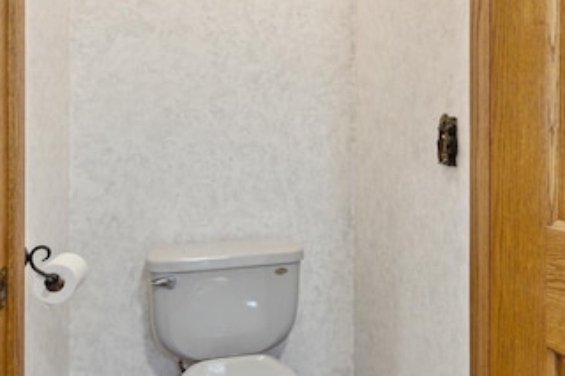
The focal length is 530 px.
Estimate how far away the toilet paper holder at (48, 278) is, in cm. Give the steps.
Opposite edges: (35, 245), (55, 292)
Actual span ≈ 11.0 cm
Span in the image = √((55 - 35)² + (292 - 245)²) = 51 px
Distance = focal length · actual span / span in the image = 530 · 11.0 / 51 = 114.3 cm
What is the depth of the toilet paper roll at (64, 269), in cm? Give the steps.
Opposite edges: (37, 266), (88, 266)
Actual span ≈ 11.3 cm
Span in the image = 88 - 37 = 51 px
Distance = focal length · actual span / span in the image = 530 · 11.3 / 51 = 117.4 cm
